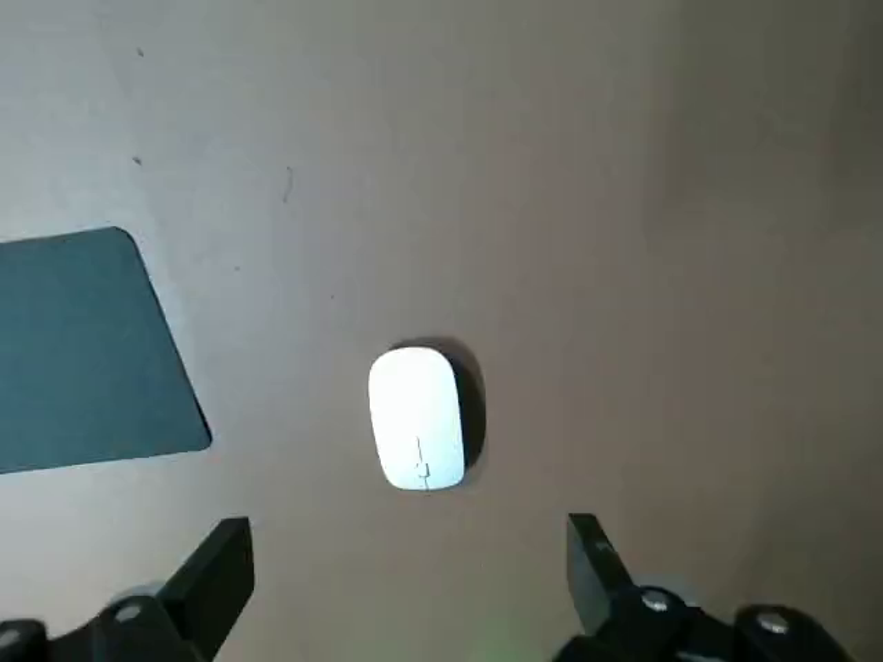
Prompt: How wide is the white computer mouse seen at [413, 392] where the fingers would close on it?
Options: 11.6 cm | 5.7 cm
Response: 5.7 cm

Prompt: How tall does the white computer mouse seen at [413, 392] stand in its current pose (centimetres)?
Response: 1.6 cm.

